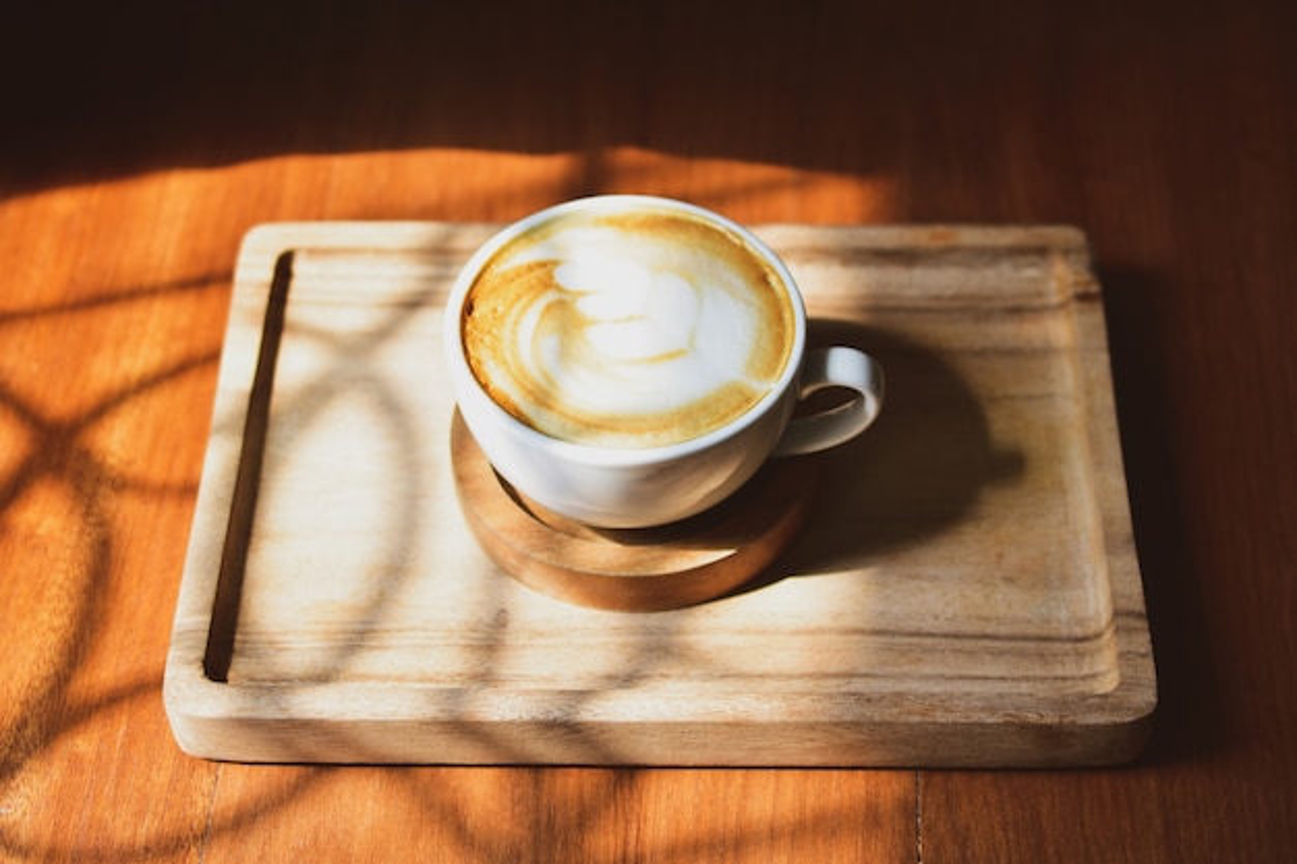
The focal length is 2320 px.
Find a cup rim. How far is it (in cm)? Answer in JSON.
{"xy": [601, 448], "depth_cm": 64.2}
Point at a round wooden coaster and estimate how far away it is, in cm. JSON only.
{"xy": [632, 550], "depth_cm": 69.0}
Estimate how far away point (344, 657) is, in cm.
69.4
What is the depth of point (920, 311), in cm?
76.9
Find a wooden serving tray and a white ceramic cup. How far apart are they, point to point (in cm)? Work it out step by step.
Wooden serving tray: at (761, 672), depth ≈ 68.8 cm
White ceramic cup: at (657, 465), depth ≈ 63.9 cm
Offset across the image ≈ 6.9 cm
Depth offset = 68.8 - 63.9 = 4.9 cm
Total distance = √(offset across the image² + depth offset²) = √(6.9² + 4.9²) = 8.5 cm
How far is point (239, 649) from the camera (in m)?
0.699
